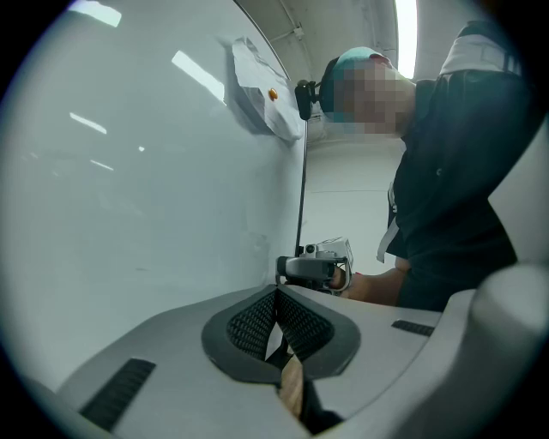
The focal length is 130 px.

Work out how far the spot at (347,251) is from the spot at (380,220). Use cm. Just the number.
179.6
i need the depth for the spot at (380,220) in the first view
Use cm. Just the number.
146.5
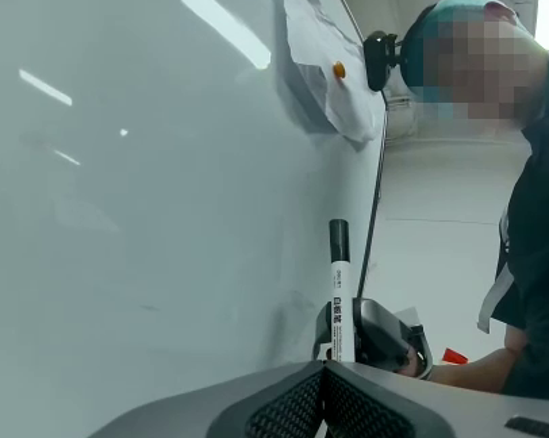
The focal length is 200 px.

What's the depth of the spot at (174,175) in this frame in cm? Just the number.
13.7
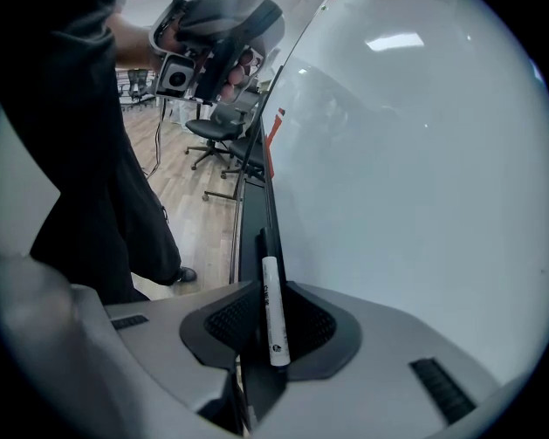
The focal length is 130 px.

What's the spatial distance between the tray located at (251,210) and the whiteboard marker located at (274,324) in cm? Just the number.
14.1
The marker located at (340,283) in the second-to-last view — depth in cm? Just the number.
13.2
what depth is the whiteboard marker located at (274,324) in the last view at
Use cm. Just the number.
10.2
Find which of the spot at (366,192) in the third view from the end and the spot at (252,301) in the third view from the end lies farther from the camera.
spot at (366,192) in the third view from the end
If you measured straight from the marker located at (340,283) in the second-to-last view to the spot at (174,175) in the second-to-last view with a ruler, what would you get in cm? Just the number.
13.5
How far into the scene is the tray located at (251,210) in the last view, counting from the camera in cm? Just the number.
18.6
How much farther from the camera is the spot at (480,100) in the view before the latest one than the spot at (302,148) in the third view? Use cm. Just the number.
110.0
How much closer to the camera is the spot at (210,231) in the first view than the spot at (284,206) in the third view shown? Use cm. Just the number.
4.3
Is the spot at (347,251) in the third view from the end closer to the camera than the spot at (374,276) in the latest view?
No.
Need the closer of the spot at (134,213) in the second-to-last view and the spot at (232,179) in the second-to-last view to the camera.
spot at (134,213) in the second-to-last view
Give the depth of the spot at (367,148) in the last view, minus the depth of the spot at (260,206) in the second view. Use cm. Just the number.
-10.5
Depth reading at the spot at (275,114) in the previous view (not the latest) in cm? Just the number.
20.1
